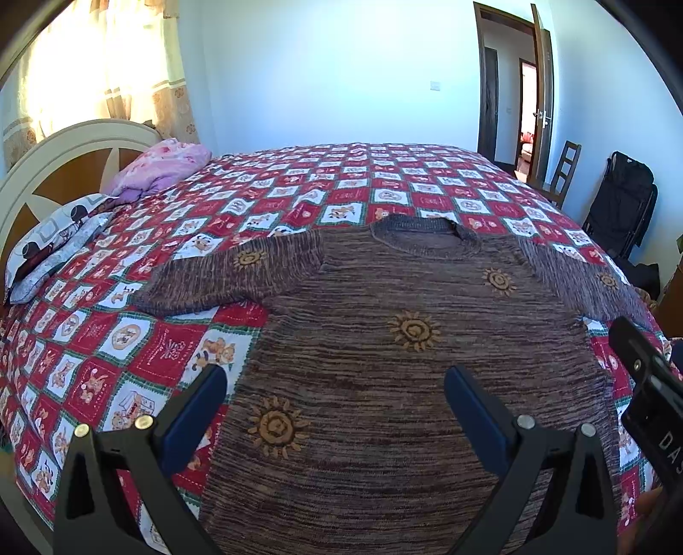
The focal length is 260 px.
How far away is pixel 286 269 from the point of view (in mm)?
378

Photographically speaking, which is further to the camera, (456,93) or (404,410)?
(456,93)

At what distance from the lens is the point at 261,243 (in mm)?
444

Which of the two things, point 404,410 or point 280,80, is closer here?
point 404,410

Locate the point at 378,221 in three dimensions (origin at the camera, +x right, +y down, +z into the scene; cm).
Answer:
(7.6, -11.5, 46.4)

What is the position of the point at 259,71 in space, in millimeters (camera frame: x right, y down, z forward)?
(-631, -1713, 1500)

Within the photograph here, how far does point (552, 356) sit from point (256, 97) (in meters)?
2.34

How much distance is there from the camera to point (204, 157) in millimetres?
1147

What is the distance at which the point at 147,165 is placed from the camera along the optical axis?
88.5cm

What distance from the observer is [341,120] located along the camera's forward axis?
6.001ft

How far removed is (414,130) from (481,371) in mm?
2243

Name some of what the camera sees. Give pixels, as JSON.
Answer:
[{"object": "red checked bed", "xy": [107, 363]}, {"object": "patterned curtain", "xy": [98, 68]}]

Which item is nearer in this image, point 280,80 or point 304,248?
point 304,248

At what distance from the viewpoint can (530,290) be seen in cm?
30.0

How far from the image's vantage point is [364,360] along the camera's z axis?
24.3cm

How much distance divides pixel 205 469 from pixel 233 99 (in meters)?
2.37

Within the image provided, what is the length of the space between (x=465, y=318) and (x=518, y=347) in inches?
2.93

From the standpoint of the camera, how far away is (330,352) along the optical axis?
254mm
